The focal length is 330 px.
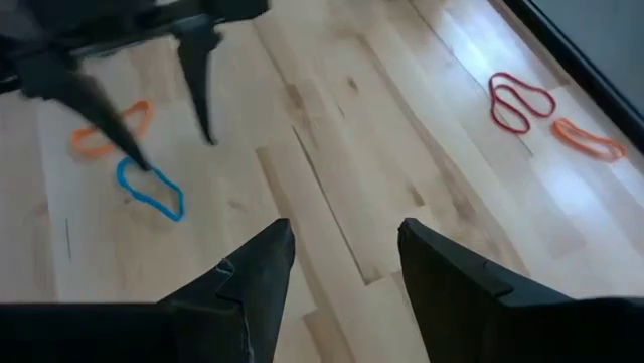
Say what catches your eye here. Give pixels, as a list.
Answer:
- red bands (518, 101)

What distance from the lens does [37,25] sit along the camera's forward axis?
0.182 metres

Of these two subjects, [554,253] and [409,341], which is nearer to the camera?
[409,341]

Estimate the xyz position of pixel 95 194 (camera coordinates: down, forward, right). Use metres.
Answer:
(0.013, 0.279, -0.193)

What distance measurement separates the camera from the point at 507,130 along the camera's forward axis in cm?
36.0

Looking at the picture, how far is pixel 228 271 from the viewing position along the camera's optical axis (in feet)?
0.224

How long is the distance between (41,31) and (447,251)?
0.776ft

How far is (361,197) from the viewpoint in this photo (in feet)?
1.005

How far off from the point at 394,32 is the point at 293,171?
233 millimetres

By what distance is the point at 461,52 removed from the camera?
405 mm

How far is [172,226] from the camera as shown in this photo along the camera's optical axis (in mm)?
275

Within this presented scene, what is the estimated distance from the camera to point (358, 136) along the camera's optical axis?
0.335 m

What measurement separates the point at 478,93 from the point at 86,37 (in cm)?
37.4

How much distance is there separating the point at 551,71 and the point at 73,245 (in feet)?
1.793

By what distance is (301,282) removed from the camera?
0.878ft

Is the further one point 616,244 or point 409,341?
point 616,244

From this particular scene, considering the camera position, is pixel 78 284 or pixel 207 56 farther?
pixel 78 284

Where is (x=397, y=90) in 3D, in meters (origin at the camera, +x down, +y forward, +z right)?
(-0.100, 0.368, 0.088)
